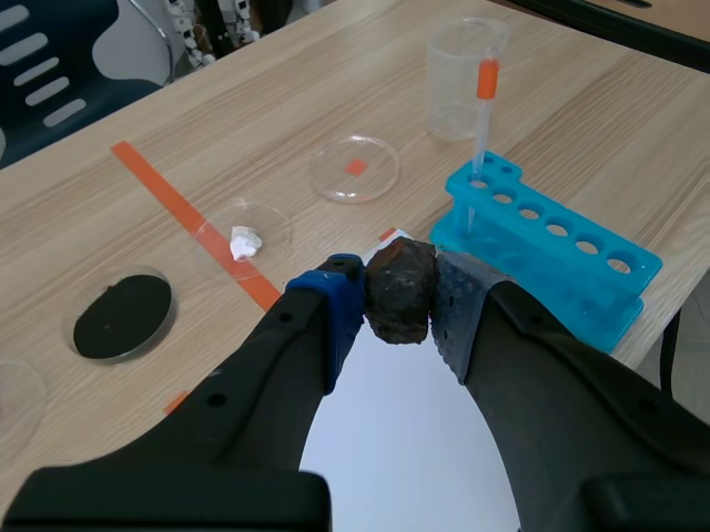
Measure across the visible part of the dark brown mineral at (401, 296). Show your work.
Actual size ≈ 3.6 cm
Opposite edges: (401, 237), (401, 344)
Apparent size = 344 - 237 = 107 px
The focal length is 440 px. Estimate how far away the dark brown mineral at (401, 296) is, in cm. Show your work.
Distance from the camera = focal length * actual size / apparent size = 440 * 3.6 / 107 = 14.8 cm
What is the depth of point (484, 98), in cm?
27.1
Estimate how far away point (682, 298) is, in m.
0.332
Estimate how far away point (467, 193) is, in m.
0.309
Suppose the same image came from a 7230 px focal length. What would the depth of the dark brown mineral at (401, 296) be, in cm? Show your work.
Distance from the camera = focal length * actual size / apparent size = 7230 * 3.6 / 107 = 243.3 cm
